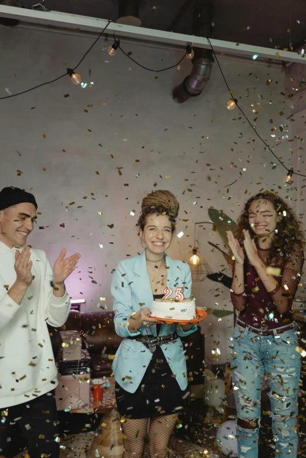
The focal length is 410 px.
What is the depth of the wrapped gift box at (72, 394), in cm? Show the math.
Opposite edges: (72, 375), (72, 410)
Real span ≈ 29.5 cm
Span in pixels = 410 - 375 = 35 px
Depth = focal length · real span / span in pixels = 410 · 29.5 / 35 = 345.6 cm
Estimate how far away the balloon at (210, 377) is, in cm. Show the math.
Opposite edges: (206, 368), (206, 384)
Real span ≈ 18.4 cm
Span in pixels = 384 - 368 = 16 px
Depth = focal length · real span / span in pixels = 410 · 18.4 / 16 = 471.5 cm
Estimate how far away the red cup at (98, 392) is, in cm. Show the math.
Opposite edges: (97, 385), (97, 402)
Real span ≈ 15.1 cm
Span in pixels = 402 - 385 = 17 px
Depth = focal length · real span / span in pixels = 410 · 15.1 / 17 = 364.2 cm
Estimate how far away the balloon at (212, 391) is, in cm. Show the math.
Opposite edges: (214, 378), (214, 407)
Real span ≈ 33.0 cm
Span in pixels = 407 - 378 = 29 px
Depth = focal length · real span / span in pixels = 410 · 33.0 / 29 = 466.6 cm
